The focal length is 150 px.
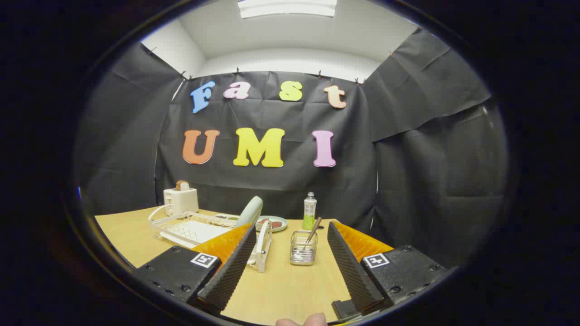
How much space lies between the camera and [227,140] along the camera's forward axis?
95.7 centimetres

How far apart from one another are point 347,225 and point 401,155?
2.213 ft

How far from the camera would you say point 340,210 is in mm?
967

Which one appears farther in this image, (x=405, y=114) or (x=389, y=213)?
(x=389, y=213)

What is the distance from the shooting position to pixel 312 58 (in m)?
1.270

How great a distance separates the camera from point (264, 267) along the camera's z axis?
0.271 metres

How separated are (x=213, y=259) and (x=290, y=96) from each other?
48.63 inches

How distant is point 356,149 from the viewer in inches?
40.64

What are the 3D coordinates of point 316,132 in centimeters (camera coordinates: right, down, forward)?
(16.7, -28.6, 104.1)

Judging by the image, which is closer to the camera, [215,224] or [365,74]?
[215,224]

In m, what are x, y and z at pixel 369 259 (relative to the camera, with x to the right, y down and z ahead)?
(0.046, 0.065, 0.061)

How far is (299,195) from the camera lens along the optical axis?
0.965 m

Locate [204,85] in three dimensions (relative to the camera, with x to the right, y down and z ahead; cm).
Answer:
(-82.0, -85.2, 93.3)

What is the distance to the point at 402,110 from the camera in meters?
0.659

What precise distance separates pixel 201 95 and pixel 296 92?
0.839 m

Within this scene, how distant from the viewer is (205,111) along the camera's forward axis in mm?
938

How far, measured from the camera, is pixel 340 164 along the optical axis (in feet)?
3.365

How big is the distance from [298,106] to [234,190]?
34.00 inches

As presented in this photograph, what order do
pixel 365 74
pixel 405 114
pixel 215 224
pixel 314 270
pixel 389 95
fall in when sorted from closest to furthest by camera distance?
1. pixel 314 270
2. pixel 215 224
3. pixel 405 114
4. pixel 389 95
5. pixel 365 74

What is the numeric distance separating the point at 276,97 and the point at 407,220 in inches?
53.36

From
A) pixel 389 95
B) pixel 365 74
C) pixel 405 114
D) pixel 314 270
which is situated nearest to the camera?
pixel 314 270

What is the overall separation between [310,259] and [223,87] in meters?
1.436

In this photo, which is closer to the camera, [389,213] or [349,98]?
[389,213]
